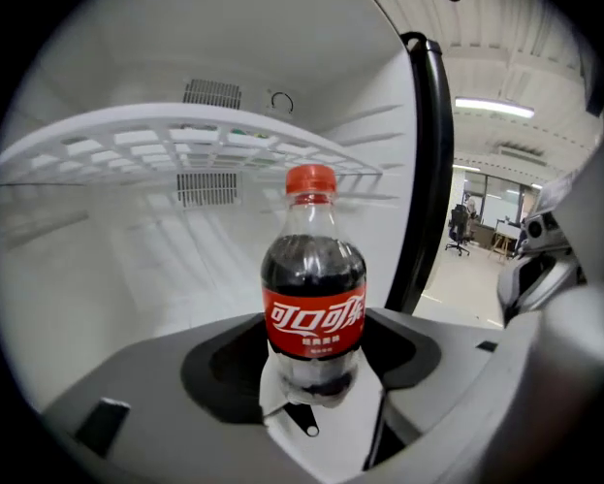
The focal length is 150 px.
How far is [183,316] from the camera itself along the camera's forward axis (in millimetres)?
168

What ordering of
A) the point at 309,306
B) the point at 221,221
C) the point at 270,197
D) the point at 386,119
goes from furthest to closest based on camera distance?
the point at 270,197, the point at 221,221, the point at 386,119, the point at 309,306

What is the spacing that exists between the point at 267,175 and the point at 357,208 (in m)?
0.163

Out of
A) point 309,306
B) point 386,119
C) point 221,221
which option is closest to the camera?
point 309,306

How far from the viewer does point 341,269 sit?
0.077 metres

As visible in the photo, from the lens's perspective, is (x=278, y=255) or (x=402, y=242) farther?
(x=402, y=242)

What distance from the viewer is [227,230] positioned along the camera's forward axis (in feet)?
0.733

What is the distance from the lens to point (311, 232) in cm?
8.6

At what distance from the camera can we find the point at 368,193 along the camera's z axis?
183 millimetres

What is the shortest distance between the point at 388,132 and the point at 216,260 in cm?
31.1

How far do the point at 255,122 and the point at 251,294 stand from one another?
0.789 feet

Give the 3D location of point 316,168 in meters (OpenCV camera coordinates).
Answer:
(0.009, -0.047, 0.087)

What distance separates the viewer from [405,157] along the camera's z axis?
0.136 m

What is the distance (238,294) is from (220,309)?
44 millimetres

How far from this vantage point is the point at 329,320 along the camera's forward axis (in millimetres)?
72

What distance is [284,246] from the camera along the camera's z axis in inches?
3.41

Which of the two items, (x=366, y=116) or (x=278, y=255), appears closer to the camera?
(x=278, y=255)

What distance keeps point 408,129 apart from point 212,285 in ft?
1.184

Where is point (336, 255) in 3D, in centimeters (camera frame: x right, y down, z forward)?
(2.0, 0.8, 8.1)

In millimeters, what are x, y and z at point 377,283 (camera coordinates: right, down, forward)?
(113, 63, 199)

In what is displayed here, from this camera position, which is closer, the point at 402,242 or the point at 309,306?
the point at 309,306

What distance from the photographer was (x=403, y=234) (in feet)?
0.531

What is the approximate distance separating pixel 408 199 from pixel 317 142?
0.132 metres
